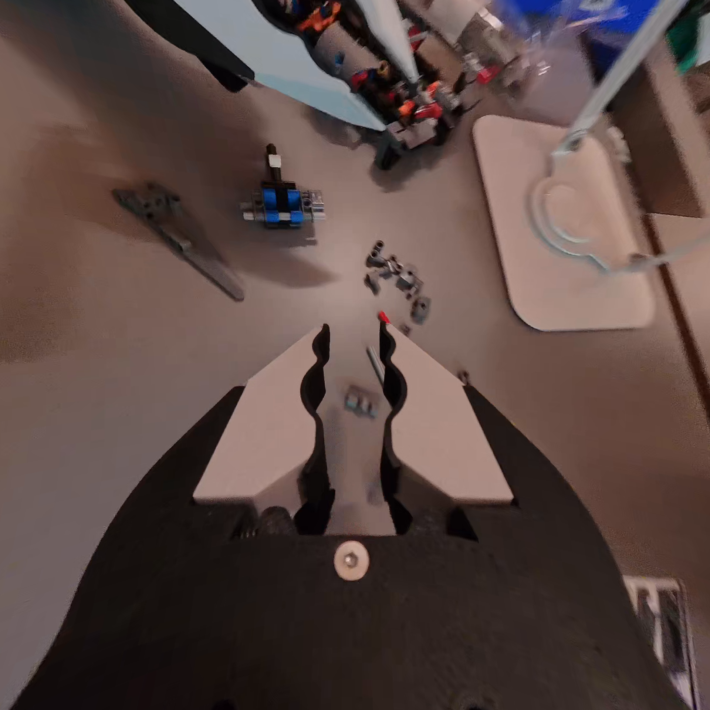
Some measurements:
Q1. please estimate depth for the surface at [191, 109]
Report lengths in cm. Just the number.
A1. 22.6

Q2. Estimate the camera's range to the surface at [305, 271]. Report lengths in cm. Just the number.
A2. 22.0

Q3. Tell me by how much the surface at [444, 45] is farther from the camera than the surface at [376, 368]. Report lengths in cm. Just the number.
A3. 10.3

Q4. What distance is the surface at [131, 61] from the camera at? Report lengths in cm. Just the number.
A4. 22.3

